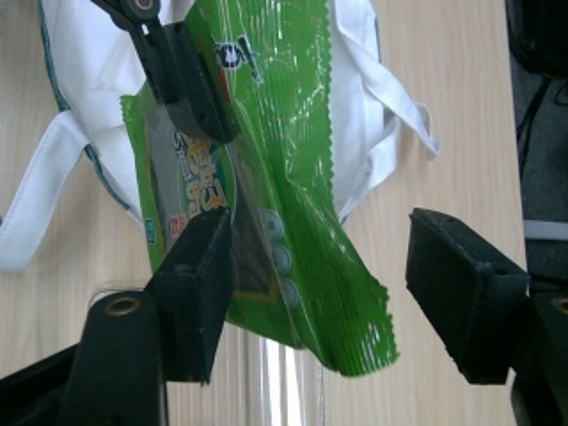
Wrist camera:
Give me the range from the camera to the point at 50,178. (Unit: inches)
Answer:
9.2
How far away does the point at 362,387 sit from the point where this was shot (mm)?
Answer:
381
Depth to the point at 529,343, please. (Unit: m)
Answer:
0.066
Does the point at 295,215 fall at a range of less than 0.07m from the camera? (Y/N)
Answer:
N
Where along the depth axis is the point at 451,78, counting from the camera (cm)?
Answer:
46.6
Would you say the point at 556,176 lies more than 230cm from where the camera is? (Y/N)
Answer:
N
